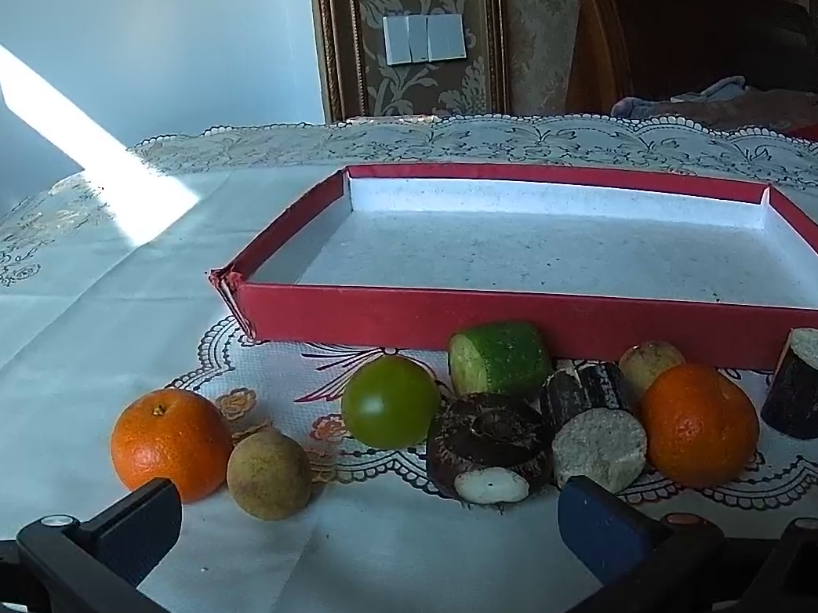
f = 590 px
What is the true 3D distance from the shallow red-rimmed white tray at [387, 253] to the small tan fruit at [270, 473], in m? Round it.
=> About 0.21 meters.
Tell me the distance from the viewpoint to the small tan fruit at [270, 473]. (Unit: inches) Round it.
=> It's roughly 7 inches from the lens.
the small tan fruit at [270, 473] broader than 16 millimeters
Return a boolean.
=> True
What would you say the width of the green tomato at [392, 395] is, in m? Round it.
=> 0.03 meters wide.
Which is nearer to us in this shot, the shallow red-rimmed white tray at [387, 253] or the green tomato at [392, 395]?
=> It's the green tomato.
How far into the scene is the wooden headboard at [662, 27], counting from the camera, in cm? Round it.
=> Roughly 119 centimeters from the viewpoint.
